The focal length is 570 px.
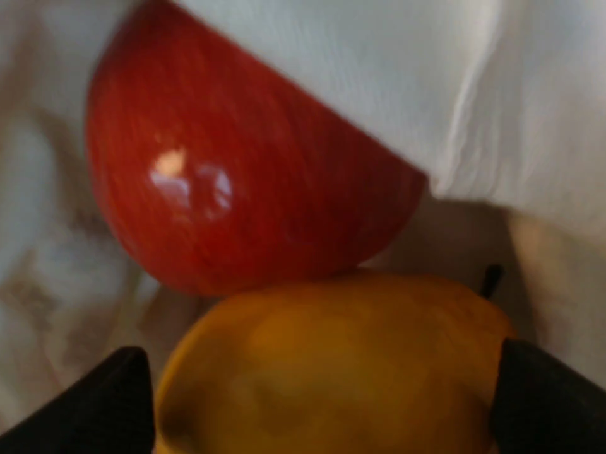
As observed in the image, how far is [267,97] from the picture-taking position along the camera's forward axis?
10.6 cm

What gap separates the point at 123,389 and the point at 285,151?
51mm

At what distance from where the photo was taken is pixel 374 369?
0.106 m

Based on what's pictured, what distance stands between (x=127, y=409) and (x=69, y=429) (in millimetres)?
19

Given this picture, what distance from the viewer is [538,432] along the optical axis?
0.096m

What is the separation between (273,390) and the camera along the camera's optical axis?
0.105 m

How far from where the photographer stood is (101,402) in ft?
0.289

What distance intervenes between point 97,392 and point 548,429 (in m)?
0.072

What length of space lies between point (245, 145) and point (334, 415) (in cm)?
5.2

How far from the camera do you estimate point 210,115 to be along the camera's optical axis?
0.107 metres

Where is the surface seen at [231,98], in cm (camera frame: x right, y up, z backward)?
(-1.3, 2.4, -10.7)

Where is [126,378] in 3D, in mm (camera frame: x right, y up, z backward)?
(-30, -26, -98)

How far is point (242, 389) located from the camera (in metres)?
0.106

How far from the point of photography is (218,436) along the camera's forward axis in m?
0.105

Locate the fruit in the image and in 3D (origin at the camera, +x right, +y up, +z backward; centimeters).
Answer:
[330,379], at (0.5, -2.8, -10.5)
